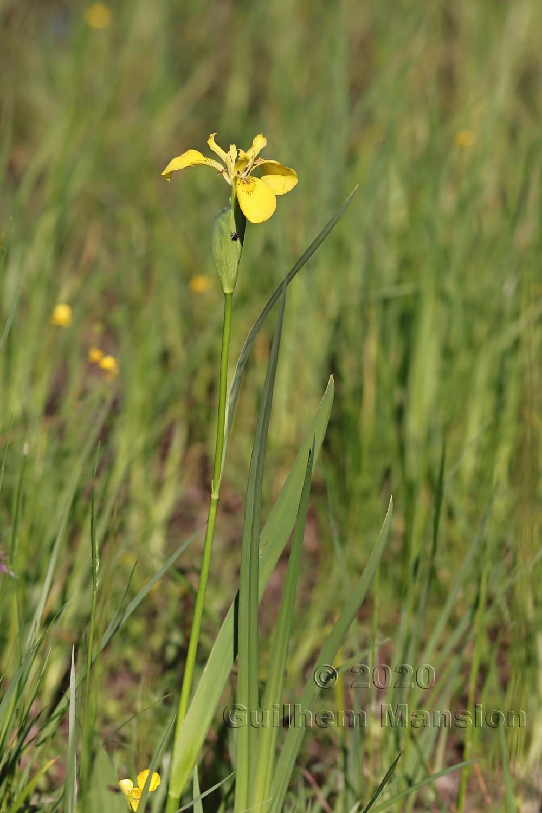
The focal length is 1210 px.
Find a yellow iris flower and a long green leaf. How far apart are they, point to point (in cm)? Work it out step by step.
Yellow iris flower: at (243, 176), depth ≈ 75.4 cm
Long green leaf: at (268, 563), depth ≈ 78.6 cm
Gap in the image plane ≈ 24.6 cm
Depth gap = 78.6 − 75.4 = 3.2 cm
Distance = √(gap in the image plane² + depth gap²) = √(24.6² + 3.2²) = 24.8 cm
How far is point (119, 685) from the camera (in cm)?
117.1
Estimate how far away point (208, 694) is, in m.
0.77
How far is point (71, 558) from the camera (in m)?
1.17
